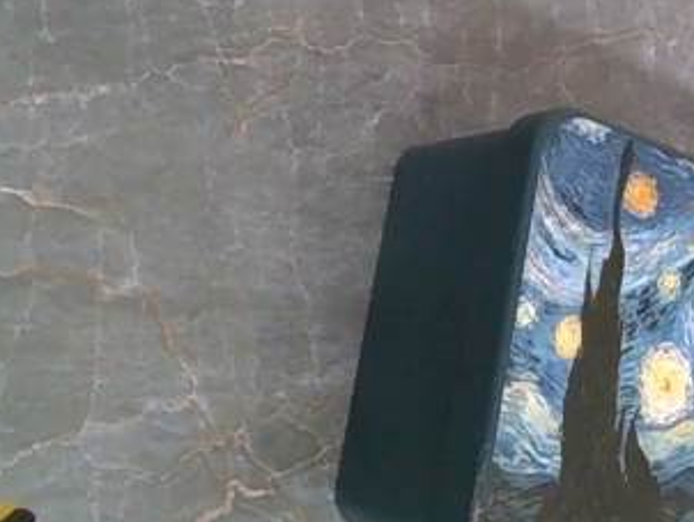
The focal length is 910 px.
[INFO] point <552, 180> vs point <247, 8> closest: point <552, 180>
[INFO] point <653, 334> vs point <343, 378> closest: point <653, 334>
[INFO] point <322, 431> z distance from camera (inches): 11.2
[INFO] point <382, 509> camera range (inches): 10.1
[INFO] estimated depth of point <260, 507> (inches): 10.8
[INFO] 3D distance between point <382, 509> and point <343, 378> (inches): 1.8
